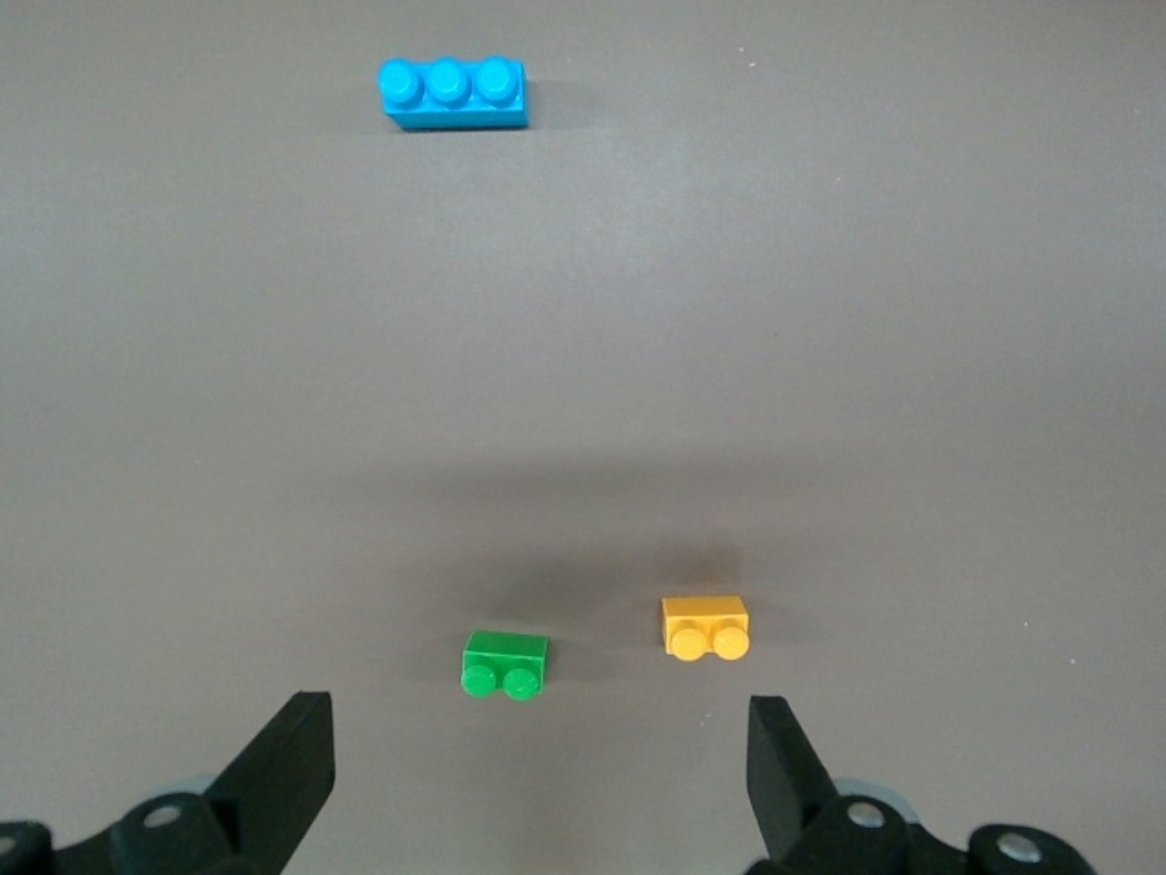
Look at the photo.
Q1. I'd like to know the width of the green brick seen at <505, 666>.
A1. I'd put it at 2.5 inches.

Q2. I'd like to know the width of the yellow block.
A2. I'd put it at 2.5 inches.

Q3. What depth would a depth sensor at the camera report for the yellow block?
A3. Approximately 20.8 inches.

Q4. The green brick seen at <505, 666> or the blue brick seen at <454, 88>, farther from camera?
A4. The green brick sits farther back.

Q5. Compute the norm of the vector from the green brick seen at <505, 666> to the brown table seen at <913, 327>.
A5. Around 15.7 inches.

